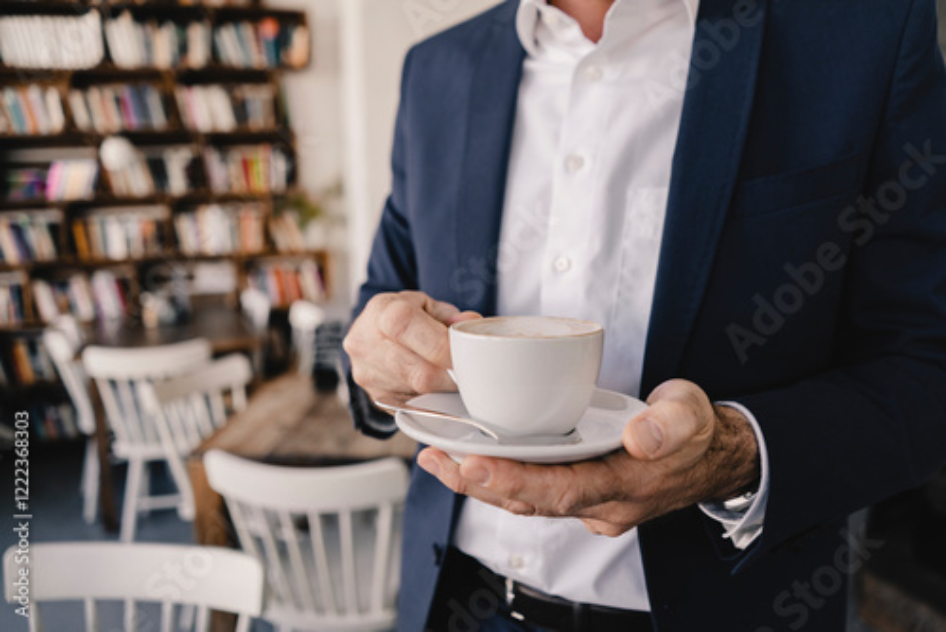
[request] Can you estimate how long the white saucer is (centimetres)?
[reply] The longest visible dimension of the white saucer is 14.7 cm.
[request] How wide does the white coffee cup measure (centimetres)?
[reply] Side to side, the width of the white coffee cup is about 8.4 cm.
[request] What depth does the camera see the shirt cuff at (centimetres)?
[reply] As far as I can tell, the shirt cuff is 53.8 cm from the camera.
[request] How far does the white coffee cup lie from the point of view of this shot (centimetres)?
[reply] Measured from the camera, the white coffee cup is 47.7 cm away.
